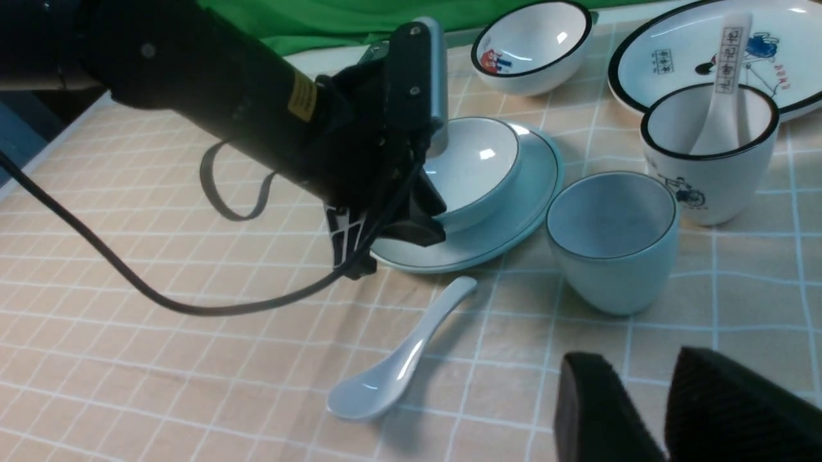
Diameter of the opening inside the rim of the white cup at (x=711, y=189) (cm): 7.0
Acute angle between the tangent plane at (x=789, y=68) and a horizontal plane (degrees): 4
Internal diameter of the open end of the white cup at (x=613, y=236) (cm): 6.6
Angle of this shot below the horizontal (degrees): 41
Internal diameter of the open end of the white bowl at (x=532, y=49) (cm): 10.0
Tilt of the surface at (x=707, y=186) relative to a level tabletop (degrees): 82
